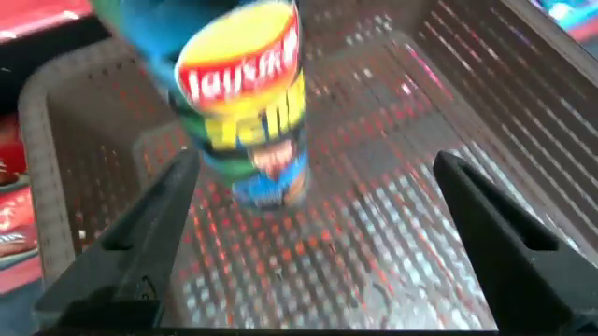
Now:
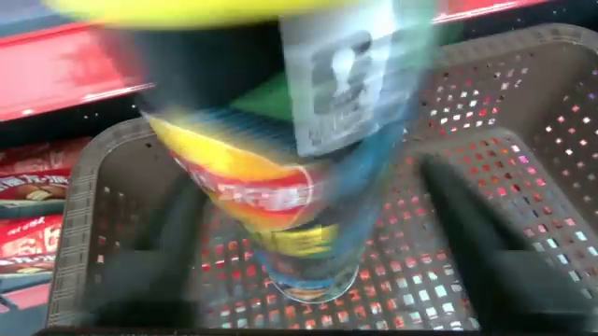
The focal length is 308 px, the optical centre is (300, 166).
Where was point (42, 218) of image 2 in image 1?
out of view
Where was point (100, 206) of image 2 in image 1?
[59, 136]
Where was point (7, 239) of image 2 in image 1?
out of view
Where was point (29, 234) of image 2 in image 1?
out of view
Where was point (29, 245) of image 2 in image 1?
out of view
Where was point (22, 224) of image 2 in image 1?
out of view
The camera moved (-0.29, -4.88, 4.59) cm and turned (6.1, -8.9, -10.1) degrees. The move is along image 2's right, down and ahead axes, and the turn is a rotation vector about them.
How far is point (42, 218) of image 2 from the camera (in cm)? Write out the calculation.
In image 1: out of view, so can't triangulate
Estimated depth ≈ 44.8 cm
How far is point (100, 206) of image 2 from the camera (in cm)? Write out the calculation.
In image 1: (59, 136)
Lens distortion: small
Corrected for the turn = (59, 136) rotated by (-6.1, 8.9, 10.1) degrees = (135, 137)
Disparity in y = 137 − 206 = -69 px
Pixels from centre = 137 − 166 = -29 px
Depth = (focal length × move down − pixels from centre × move ahead) ÷ disparity = (308 × (-4.88) − (-29) × 4.59) ÷ (-69) = (-1503.04 − (-133.11)) ÷ (-69) = -1369.93 ÷ (-69) = 19.9 cm
